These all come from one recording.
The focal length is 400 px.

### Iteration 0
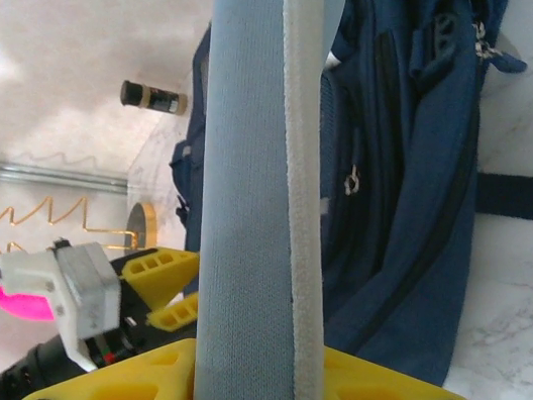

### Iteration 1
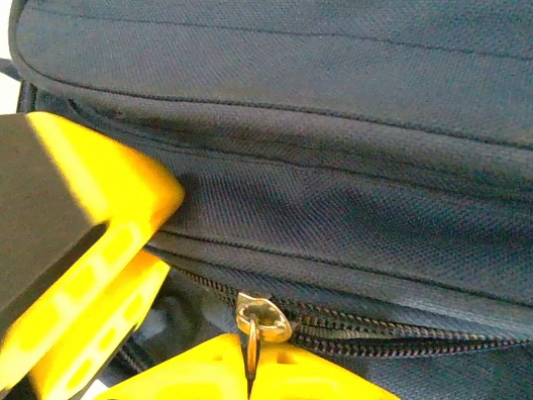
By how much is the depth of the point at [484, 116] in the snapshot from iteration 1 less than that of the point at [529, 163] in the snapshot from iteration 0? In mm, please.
147
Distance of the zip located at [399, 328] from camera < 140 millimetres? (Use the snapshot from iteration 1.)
yes
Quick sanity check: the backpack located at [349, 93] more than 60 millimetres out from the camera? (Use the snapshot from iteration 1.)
yes
